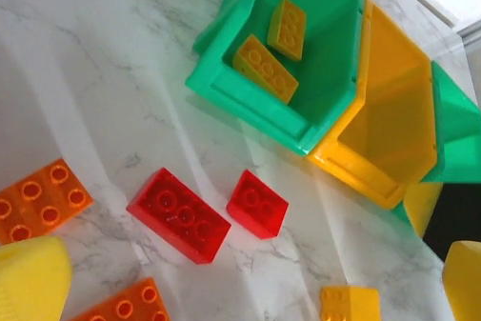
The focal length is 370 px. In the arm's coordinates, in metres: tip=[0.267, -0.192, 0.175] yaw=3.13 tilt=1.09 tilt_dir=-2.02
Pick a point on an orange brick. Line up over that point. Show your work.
Orange brick: pixel (29, 210)
Going straight down, the gripper lands at: (78, 281)
Error right in the picture ≈ -0.036 m
Error up in the picture ≈ 0.033 m
Picture right, in the arm's axes = (cos(yaw), sin(yaw)) = (cos(3.13), sin(3.13)) = (-1.000, 0.012)
Picture up, in the arm's axes = (-sin(yaw), cos(yaw)) = (-0.012, -1.000)
Move = error right · picture right + error up · picture up = -0.036 · (-1.000, 0.012) + 0.033 · (-0.012, -1.000) = (0.036, -0.033) m
New position = tip + move = (0.267, -0.192) + (0.036, -0.033) = (0.303, -0.225) m
Distance to move = √(0.036² + (-0.033)²) = 0.049 m
Lined up before the move (within 0.02 m)? 0.049 ≥ 0.02, so no
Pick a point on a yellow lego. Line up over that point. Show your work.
Yellow lego: pixel (255, 62)
Going straight down, the gripper lands at: (78, 281)
Error right in the picture ≈ 0.107 m
Error up in the picture ≈ 0.184 m
Picture right, in the arm's axes = (cos(yaw), sin(yaw)) = (cos(3.13), sin(3.13)) = (-1.000, 0.012)
Picture up, in the arm's axes = (-sin(yaw), cos(yaw)) = (-0.012, -1.000)
Move = error right · picture right + error up · picture up = 0.107 · (-1.000, 0.012) + 0.184 · (-0.012, -1.000) = (-0.109, -0.183) m
New position = tip + move = (0.267, -0.192) + (-0.109, -0.183) = (0.158, -0.375) m
Distance to move = √((-0.109)² + (-0.183)²) = 0.213 m
Lined up before the move (within 0.02 m)? 0.213 ≥ 0.02, so no
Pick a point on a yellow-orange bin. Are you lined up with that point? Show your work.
Yellow-orange bin: pixel (380, 146)
Going straight down, the gripper lands at: (78, 281)
Error right in the picture ≈ 0.282 m
Error up in the picture ≈ 0.152 m
Picture right, in the arm's axes = (cos(yaw), sin(yaw)) = (cos(3.13), sin(3.13)) = (-1.000, 0.012)
Picture up, in the arm's axes = (-sin(yaw), cos(yaw)) = (-0.012, -1.000)
Move = error right · picture right + error up · picture up = 0.282 · (-1.000, 0.012) + 0.152 · (-0.012, -1.000) = (-0.284, -0.149) m
New position = tip + move = (0.267, -0.192) + (-0.284, -0.149) = (-0.017, -0.341) m
Distance to move = √((-0.284)² + (-0.149)²) = 0.321 m
Lined up (within 0.02 m)? 0.321 ≥ 0.02, so no
